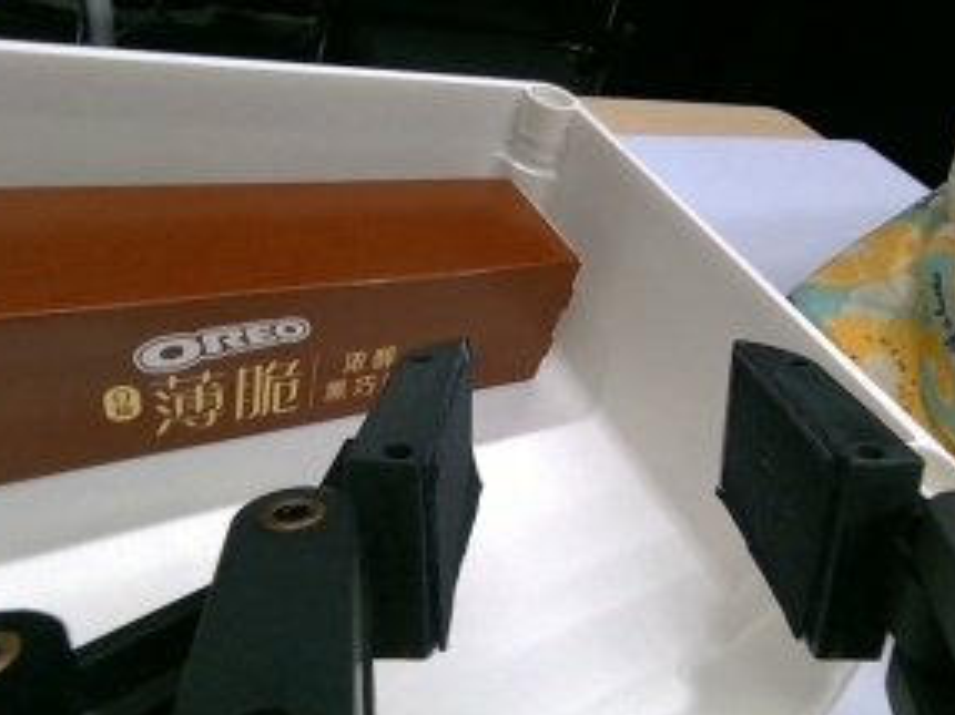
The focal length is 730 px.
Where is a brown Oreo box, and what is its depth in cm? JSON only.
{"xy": [94, 324], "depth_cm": 15.8}
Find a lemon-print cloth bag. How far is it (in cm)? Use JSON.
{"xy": [926, 300], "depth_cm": 21.8}
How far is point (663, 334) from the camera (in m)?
0.23
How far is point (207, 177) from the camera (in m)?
0.21
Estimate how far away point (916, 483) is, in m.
0.08
